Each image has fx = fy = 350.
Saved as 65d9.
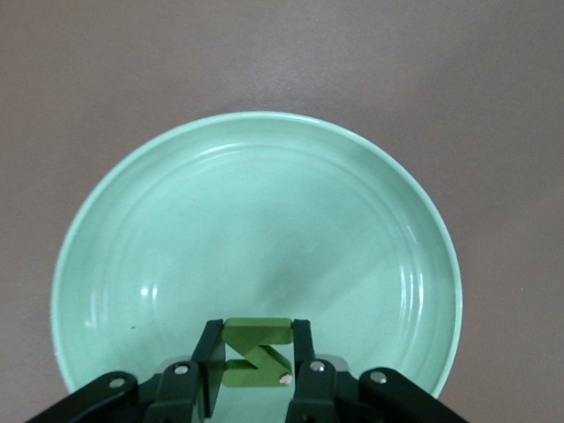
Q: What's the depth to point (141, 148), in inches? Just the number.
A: 6.1
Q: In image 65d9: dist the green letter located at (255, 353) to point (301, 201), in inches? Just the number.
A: 3.1
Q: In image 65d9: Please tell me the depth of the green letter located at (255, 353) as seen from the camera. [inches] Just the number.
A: 5.9
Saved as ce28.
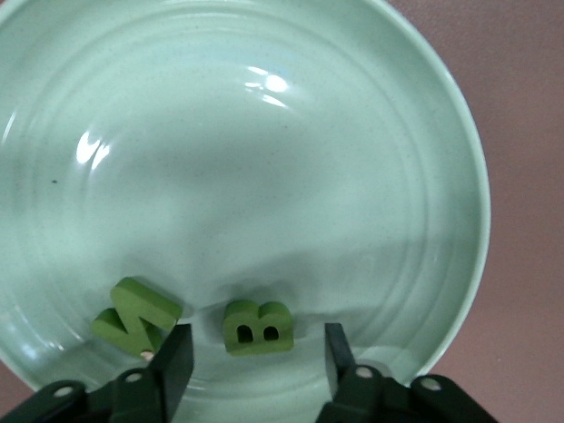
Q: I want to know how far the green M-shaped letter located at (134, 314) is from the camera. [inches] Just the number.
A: 6.0
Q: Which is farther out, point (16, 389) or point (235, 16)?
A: point (16, 389)
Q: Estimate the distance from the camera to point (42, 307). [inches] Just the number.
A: 5.8
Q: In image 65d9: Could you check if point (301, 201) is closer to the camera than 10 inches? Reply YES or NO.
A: YES
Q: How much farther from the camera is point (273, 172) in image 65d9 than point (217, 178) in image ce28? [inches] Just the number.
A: 1.6
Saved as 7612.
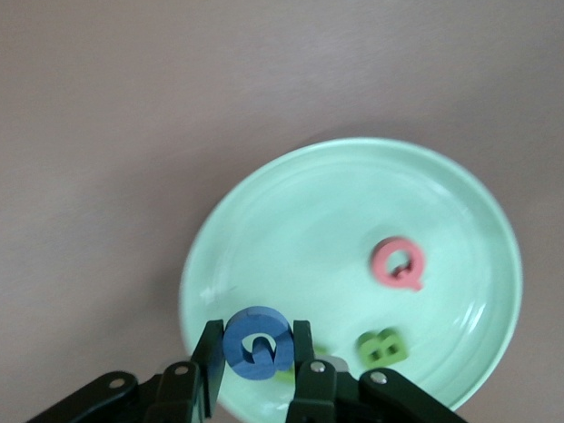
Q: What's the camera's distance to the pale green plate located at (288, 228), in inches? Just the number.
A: 8.5
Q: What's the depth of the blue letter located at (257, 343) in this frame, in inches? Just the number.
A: 5.7
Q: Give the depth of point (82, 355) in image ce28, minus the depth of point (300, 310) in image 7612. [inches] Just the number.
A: -2.9
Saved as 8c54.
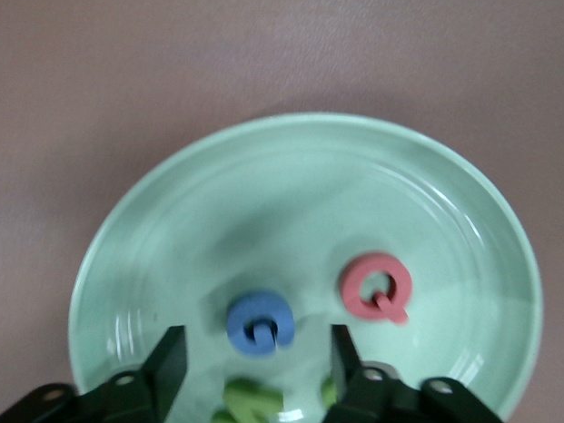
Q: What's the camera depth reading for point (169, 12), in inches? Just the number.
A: 5.3
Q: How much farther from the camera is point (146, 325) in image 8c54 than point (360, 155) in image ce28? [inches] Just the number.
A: 1.1
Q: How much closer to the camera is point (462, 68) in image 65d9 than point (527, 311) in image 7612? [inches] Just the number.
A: 2.1
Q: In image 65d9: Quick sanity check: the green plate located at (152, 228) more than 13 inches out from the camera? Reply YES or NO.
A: NO
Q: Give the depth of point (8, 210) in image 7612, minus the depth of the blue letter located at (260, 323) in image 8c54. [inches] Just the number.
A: 2.0
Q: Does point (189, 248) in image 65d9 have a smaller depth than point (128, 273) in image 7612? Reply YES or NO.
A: YES
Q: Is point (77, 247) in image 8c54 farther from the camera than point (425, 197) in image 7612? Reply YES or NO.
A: NO
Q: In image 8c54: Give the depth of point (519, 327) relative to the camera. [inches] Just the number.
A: 6.1
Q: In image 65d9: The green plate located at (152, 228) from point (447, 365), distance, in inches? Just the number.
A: 6.5
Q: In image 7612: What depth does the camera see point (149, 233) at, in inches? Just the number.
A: 8.5
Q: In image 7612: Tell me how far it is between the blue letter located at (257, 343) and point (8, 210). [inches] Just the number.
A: 7.0
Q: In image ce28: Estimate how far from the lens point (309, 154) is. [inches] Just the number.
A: 5.4
